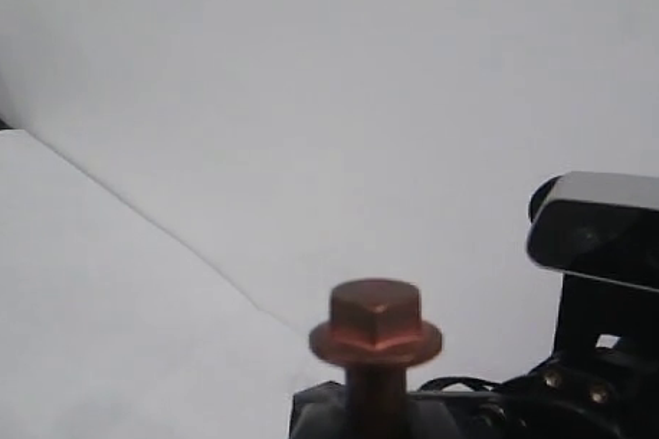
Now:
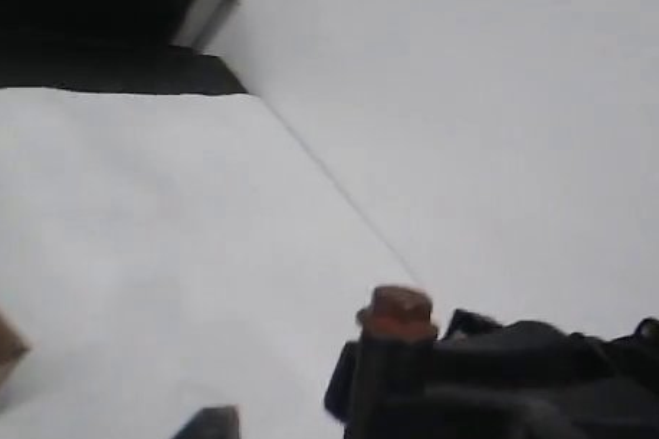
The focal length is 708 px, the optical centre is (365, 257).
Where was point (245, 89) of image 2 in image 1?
[8, 126]
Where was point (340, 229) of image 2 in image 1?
[140, 246]
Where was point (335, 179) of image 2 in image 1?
[128, 196]
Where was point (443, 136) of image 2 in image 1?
[220, 130]
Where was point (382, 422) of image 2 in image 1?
moved
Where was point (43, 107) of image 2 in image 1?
out of view
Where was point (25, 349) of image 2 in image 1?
out of view
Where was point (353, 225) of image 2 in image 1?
[155, 238]
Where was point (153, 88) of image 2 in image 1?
out of view
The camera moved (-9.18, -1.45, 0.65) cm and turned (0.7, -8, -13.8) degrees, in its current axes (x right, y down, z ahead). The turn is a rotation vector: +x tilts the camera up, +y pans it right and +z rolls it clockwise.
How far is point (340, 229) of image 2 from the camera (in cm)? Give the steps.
Match in image 1: (140, 246)
Lens distortion: small
With the camera's turn undone = (140, 246) rotated by (-0.7, 8, 13.8) degrees = (252, 215)
Parallax in x = 252 - 340 = -88 px
Pixels from centre = 252 - 365 = -113 px
Depth = (focal length * move right - pixels from centre * move ahead) / parallax = (708 * (-9.18) - (-113) * 0.65) / (-88) = (-6499.44 - (-73.45)) / (-88) = -6425.99 / (-88) = 73.0 cm
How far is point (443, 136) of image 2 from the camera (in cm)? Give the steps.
Match in image 1: (220, 130)
Lens distortion: small
With the camera's turn undone = (220, 130) rotated by (-0.7, 8, 13.8) degrees = (353, 122)
Parallax in x = 353 - 443 = -90 px
Pixels from centre = 353 - 365 = -12 px
Depth = (focal length * move right - pixels from centre * move ahead) / parallax = (708 * (-9.18) - (-12) * 0.65) / (-90) = (-6499.44 - (-7.8)) / (-90) = -6491.64 / (-90) = 72.1 cm
